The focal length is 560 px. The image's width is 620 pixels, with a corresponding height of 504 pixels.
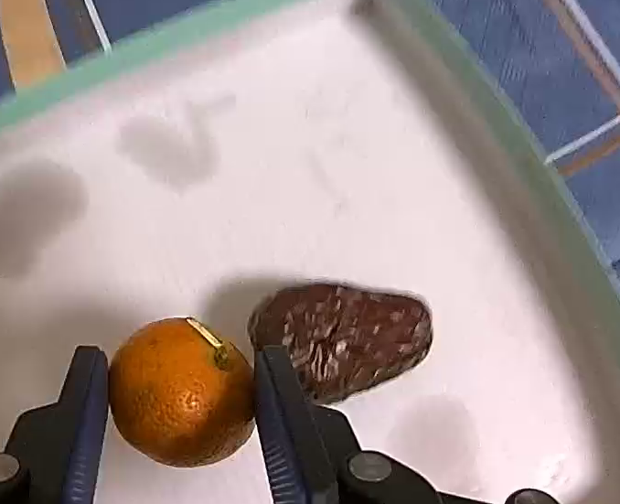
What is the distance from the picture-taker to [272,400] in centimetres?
10.1

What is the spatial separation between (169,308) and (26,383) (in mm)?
60

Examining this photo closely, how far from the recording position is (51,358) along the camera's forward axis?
18.2cm

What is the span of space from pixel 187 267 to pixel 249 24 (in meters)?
0.10

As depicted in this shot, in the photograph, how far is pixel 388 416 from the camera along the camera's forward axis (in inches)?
6.87

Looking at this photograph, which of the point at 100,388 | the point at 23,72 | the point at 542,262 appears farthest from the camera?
the point at 23,72

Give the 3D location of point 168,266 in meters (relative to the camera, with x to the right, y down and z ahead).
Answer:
(-0.049, 0.005, 0.192)

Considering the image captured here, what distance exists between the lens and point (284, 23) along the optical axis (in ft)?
0.71

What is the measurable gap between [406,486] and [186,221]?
14.1 centimetres

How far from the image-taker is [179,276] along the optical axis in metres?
0.19

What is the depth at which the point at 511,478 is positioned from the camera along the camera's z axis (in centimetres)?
16.7

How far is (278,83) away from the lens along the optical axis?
21.6cm

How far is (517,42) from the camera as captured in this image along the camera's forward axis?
0.724 ft

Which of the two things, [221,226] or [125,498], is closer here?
[125,498]

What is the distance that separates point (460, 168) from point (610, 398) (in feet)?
0.33

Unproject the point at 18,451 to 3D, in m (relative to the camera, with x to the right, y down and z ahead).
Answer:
(-0.045, 0.033, 0.077)

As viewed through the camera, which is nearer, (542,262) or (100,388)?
(100,388)
